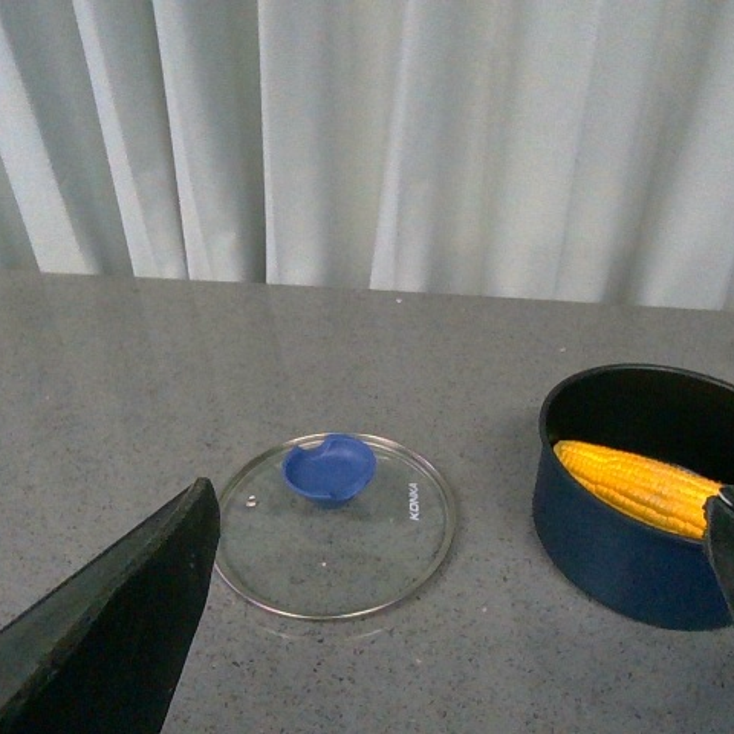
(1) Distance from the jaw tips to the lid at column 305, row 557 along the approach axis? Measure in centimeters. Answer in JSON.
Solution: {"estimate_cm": 20.2}
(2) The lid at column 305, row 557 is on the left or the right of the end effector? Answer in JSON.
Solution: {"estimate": "left"}
